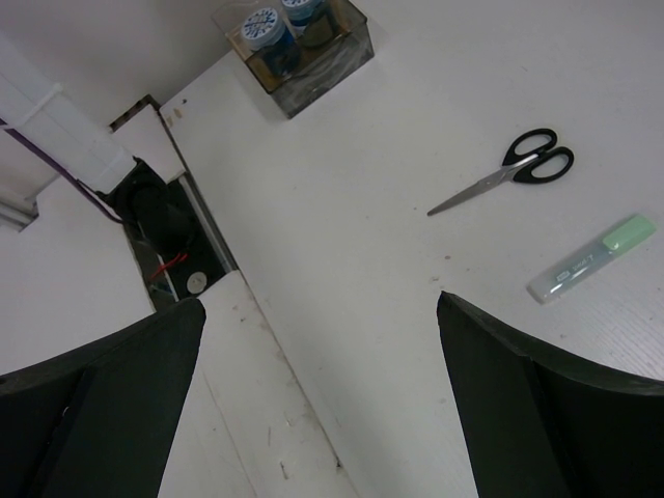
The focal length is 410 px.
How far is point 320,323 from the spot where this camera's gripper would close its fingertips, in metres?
0.311

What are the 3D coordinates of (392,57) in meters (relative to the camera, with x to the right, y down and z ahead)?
(0.081, -0.267, 0.560)

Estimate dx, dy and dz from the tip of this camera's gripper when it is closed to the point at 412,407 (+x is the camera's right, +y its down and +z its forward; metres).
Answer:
(0.080, 0.129, 0.240)

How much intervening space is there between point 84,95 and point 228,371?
1.766 ft

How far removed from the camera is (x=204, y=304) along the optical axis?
1.690 ft

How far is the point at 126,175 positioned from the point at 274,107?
24.3 cm

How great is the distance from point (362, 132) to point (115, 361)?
0.484m

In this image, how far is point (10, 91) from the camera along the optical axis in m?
0.347

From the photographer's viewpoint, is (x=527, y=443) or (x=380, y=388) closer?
(x=527, y=443)

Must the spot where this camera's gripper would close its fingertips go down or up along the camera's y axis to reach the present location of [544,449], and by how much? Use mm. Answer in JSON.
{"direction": "down", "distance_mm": 17}

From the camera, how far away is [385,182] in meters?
0.491

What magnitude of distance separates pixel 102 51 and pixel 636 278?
776mm

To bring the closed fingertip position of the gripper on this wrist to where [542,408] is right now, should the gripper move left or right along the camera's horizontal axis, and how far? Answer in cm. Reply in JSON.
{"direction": "right", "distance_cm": 4.4}

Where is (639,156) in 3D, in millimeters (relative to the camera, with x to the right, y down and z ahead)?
(301, -94, 399)

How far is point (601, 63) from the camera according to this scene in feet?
1.472

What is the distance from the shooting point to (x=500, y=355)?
93mm

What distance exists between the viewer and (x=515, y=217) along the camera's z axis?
420 millimetres

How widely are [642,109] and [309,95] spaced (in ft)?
1.276

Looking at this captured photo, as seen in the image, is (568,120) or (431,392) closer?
(431,392)

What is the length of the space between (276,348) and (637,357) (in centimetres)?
34.2

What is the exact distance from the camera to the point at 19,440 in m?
0.063

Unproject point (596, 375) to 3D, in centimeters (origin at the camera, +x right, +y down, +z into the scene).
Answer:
(4.8, 2.3, 7.5)

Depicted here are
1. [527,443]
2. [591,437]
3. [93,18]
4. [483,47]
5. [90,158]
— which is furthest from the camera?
[93,18]

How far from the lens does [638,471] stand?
5.6 cm

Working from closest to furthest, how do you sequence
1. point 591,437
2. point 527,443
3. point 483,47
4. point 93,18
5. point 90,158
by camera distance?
1. point 591,437
2. point 527,443
3. point 90,158
4. point 483,47
5. point 93,18

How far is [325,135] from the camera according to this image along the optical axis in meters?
0.551

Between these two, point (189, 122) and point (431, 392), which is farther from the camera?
point (189, 122)
